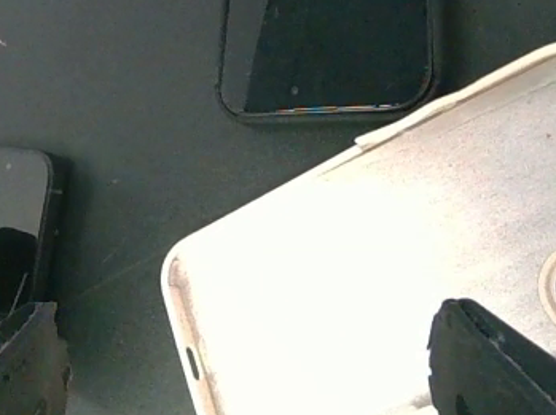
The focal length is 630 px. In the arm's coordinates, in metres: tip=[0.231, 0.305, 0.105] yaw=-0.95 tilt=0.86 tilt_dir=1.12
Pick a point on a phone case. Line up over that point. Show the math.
Phone case: pixel (303, 299)
Spot straight below the gripper: (416, 317)
Gap right in the image ≈ -0.035 m
Gap up in the image ≈ 0.005 m
Image right, in the arm's axes = (cos(yaw), sin(yaw)) = (cos(-0.95), sin(-0.95)) = (0.582, -0.813)
Image up, in the arm's axes = (-sin(yaw), cos(yaw)) = (0.813, 0.582)
Move = gap right × image right + gap up × image up = -0.035 × (0.582, -0.813) + 0.005 × (0.813, 0.582) = (-0.016, 0.031) m
Target = tip + move = (0.231, 0.305) + (-0.016, 0.031) = (0.215, 0.336) m
Distance to move = √((-0.016)² + 0.031²) = 0.035 m
Lined up to begin with (within 0.02 m)? 0.035 ≥ 0.02, so no
